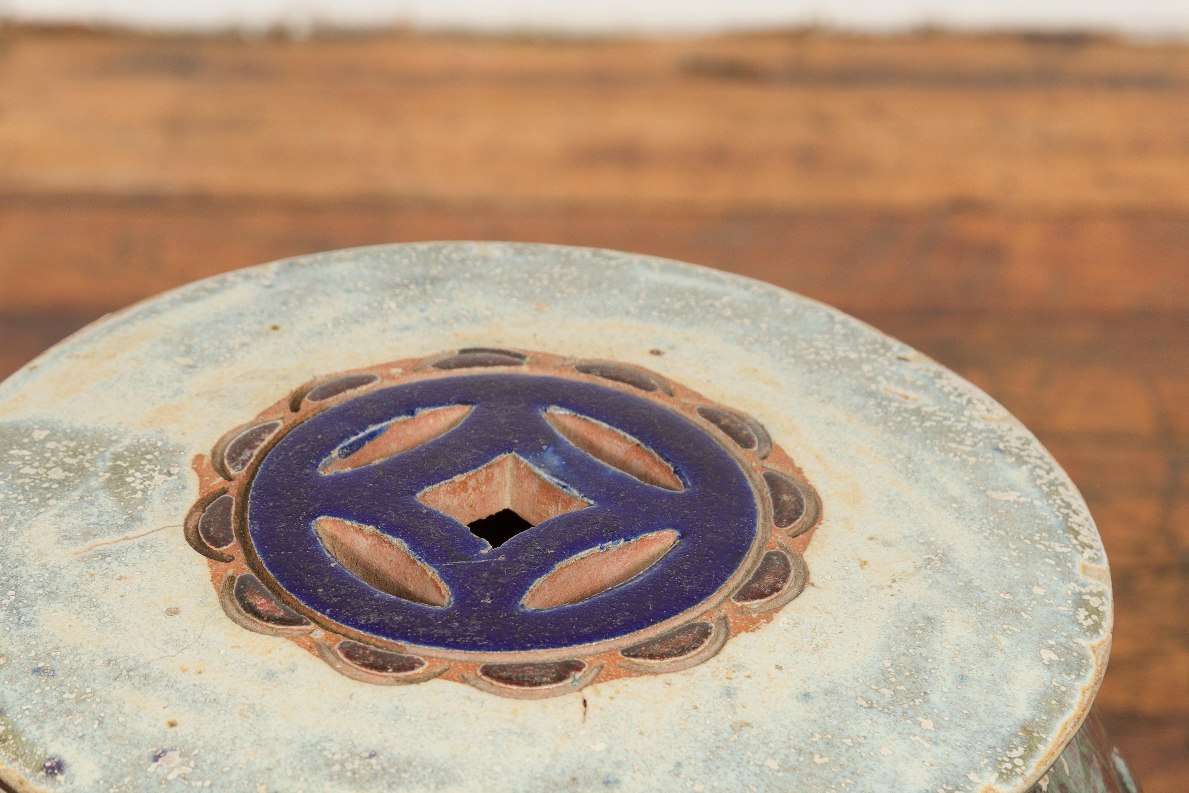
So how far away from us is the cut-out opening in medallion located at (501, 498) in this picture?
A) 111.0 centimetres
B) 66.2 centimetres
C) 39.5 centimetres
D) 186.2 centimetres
B)

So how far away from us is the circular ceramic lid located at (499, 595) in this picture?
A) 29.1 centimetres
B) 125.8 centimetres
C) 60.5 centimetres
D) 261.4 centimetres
C)

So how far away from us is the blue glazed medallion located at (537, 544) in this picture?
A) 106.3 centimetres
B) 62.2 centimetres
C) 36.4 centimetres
B)

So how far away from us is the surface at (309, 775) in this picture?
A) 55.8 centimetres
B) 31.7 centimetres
A)

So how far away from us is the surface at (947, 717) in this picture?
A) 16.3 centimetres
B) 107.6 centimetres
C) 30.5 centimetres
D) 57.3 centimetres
D)

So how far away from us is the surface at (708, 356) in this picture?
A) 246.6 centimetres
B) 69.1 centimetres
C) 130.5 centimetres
B)

